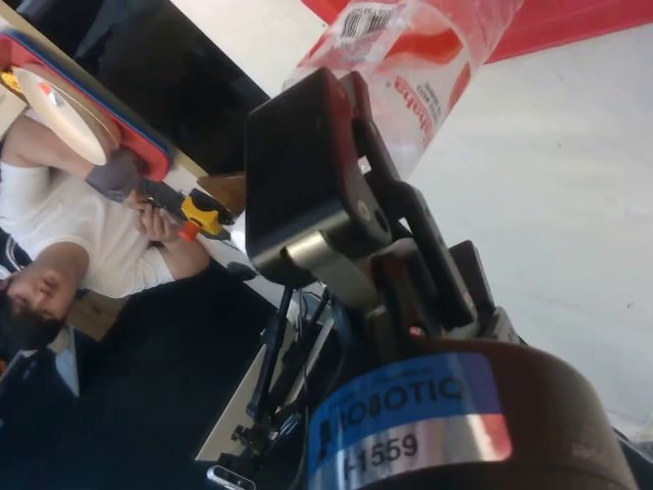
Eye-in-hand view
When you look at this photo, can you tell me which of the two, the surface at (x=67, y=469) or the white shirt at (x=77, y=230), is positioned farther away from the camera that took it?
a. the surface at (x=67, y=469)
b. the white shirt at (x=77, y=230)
a. the surface at (x=67, y=469)
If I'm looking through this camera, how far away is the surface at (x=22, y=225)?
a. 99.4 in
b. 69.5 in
b. 69.5 in
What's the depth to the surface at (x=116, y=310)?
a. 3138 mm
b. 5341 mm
a. 3138 mm
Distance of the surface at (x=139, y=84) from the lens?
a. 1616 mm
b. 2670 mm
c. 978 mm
a. 1616 mm
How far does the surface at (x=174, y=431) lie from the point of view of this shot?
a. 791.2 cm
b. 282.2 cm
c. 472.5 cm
b. 282.2 cm
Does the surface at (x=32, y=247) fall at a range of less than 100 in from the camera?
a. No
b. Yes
b. Yes
